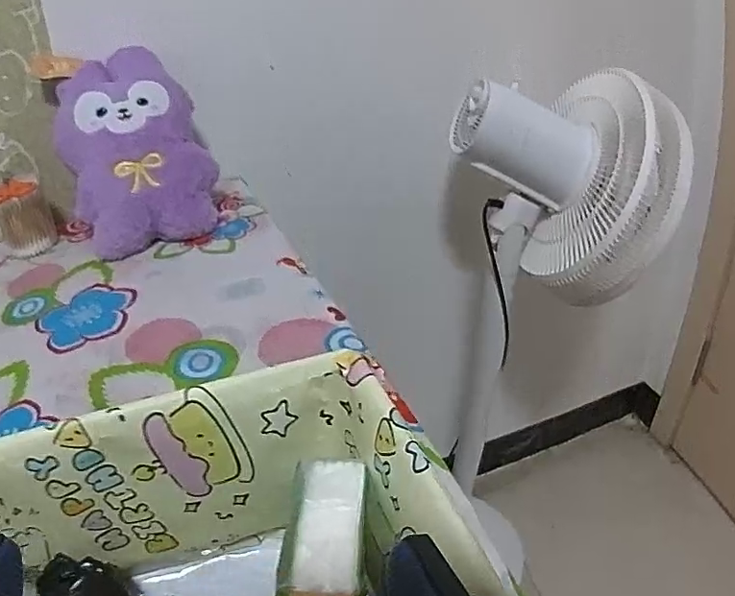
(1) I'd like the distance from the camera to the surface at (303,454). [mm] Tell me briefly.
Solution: Somewhere near 214 millimetres.
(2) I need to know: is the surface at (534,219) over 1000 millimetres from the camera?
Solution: No.
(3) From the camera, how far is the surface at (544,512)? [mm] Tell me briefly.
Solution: Its depth is about 1112 millimetres.
